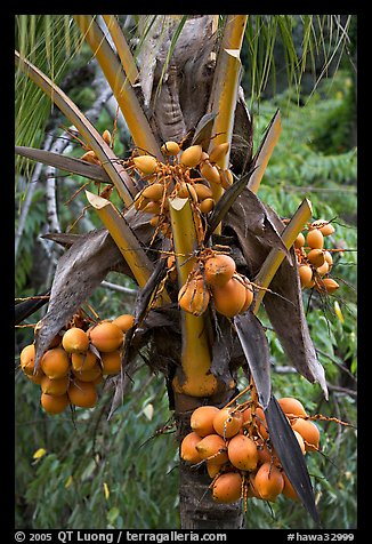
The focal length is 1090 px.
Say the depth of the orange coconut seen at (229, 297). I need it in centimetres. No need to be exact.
The distance from the camera to the orange coconut seen at (229, 297) is 490 cm.
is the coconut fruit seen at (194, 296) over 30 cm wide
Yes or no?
No.
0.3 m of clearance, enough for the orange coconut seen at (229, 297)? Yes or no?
Yes.
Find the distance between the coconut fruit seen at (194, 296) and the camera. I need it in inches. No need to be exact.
The camera sees the coconut fruit seen at (194, 296) at a depth of 193 in.
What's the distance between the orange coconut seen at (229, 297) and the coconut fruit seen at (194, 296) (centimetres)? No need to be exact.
The Euclidean distance from the orange coconut seen at (229, 297) to the coconut fruit seen at (194, 296) measures 16 cm.
